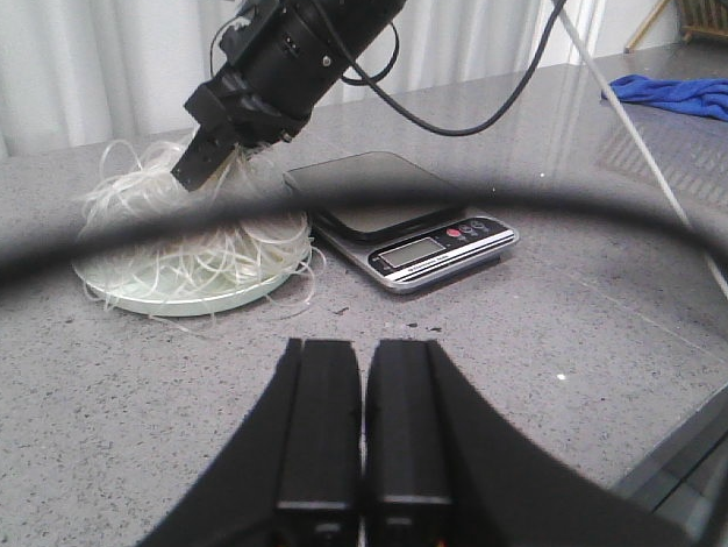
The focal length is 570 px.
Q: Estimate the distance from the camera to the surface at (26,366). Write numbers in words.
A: three hundred seventy millimetres
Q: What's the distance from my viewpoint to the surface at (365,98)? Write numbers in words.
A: nine hundred twenty-six millimetres
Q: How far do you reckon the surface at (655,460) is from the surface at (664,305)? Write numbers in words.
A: one hundred fifty-five millimetres
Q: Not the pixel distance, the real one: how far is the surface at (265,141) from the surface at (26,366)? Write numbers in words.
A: two hundred thirteen millimetres
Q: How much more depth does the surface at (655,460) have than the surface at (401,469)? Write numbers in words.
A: two hundred fifty-six millimetres
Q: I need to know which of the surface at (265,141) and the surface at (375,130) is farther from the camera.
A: the surface at (375,130)
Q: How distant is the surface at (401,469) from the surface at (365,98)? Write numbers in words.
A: nine hundred millimetres
